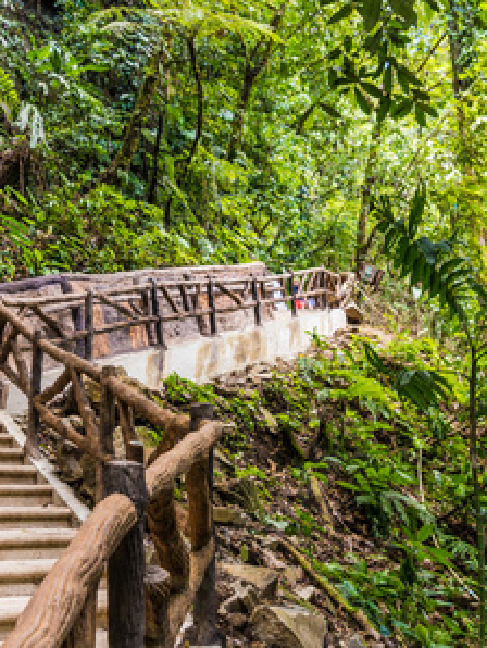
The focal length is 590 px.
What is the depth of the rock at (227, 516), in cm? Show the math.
Endpoints: (212, 513), (247, 516)
True size ≈ 27.3 cm
Size in pixels = √((247 - 212)² + (516 - 513)²) = 35 px
Distance from the camera = focal length × true size / size in pixels = 590 × 27.3 / 35 = 460.2 cm
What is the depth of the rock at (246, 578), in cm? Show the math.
Endpoints: (219, 570), (278, 580)
True size ≈ 36.5 cm
Size in pixels = √((278 - 219)² + (580 - 570)²) = 60 px
Distance from the camera = focal length × true size / size in pixels = 590 × 36.5 / 60 = 358.9 cm
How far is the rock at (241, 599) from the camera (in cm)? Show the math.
Endpoints: (220, 601), (259, 601)
True size ≈ 22.3 cm
Size in pixels = 259 - 220 = 39 px
Distance from the camera = focal length × true size / size in pixels = 590 × 22.3 / 39 = 337.4 cm
